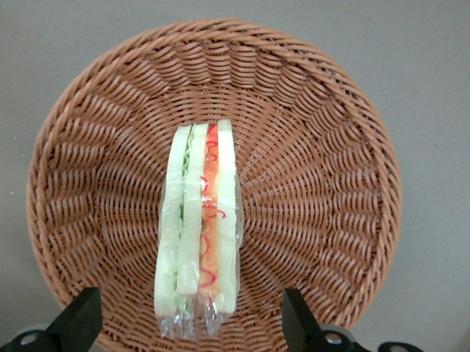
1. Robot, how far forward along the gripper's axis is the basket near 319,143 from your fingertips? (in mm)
~126mm
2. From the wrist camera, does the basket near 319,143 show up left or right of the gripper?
right
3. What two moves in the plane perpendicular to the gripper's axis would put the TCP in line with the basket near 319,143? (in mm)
right by 104mm, up by 78mm
